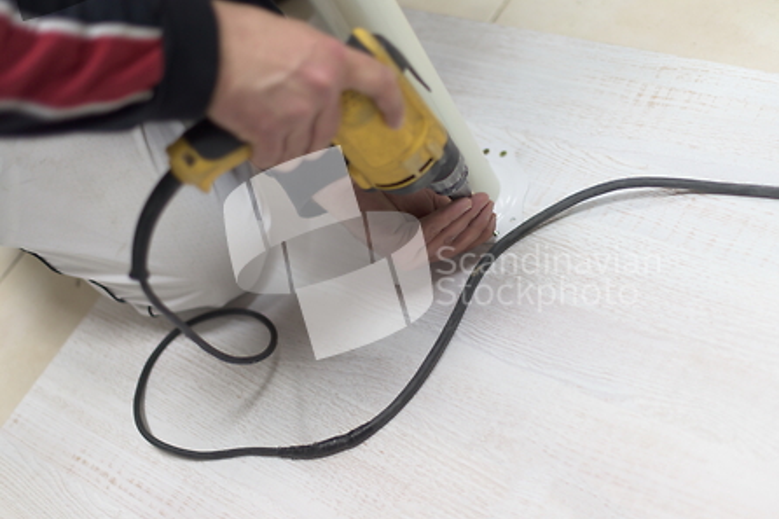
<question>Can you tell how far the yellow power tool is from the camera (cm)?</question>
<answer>69.0 centimeters</answer>
